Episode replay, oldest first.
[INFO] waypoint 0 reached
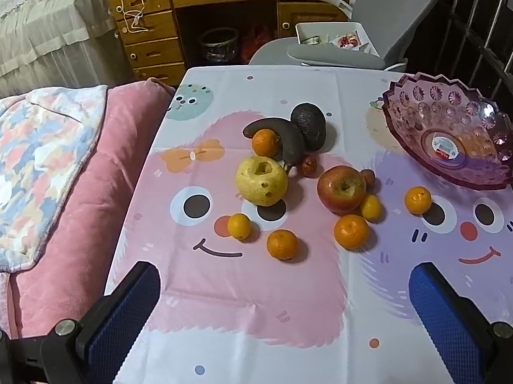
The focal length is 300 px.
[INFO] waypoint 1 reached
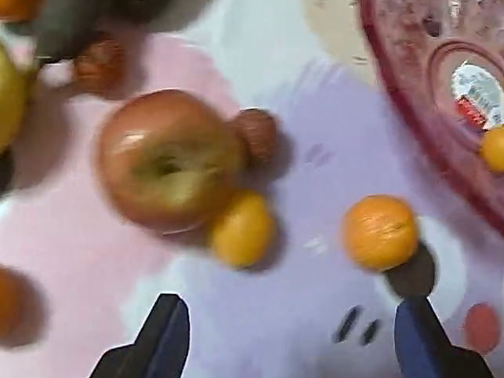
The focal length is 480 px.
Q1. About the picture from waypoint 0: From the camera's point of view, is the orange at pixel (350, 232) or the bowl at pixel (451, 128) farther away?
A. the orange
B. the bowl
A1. B.

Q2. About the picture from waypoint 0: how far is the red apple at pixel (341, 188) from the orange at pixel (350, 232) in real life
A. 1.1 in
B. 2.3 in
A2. B.

